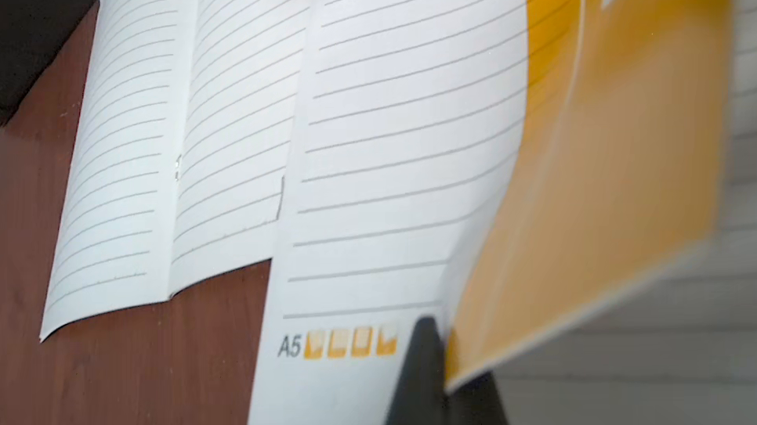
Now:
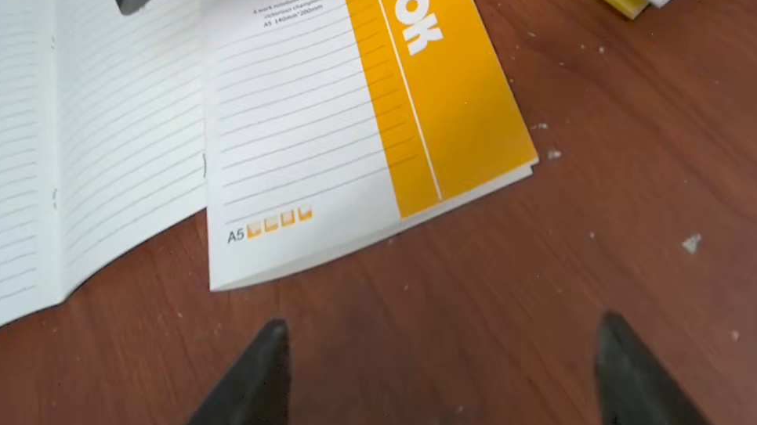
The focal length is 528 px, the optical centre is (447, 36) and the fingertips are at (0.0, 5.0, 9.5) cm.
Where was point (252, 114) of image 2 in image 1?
[345, 123]
